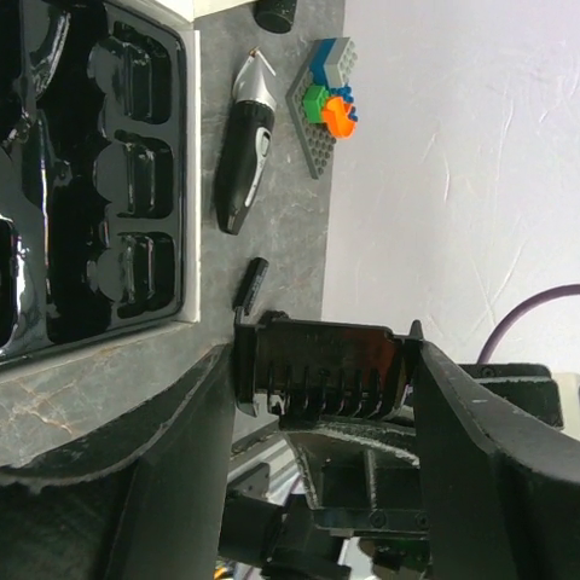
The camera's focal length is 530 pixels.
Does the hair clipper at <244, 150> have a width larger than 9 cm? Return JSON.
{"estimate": false}
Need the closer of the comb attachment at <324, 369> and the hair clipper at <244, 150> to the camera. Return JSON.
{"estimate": "comb attachment"}
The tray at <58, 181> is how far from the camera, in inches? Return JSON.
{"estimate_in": 11.9}
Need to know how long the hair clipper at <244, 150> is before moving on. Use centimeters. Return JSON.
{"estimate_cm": 17.8}
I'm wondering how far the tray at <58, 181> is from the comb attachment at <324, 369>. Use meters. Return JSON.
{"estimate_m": 0.242}
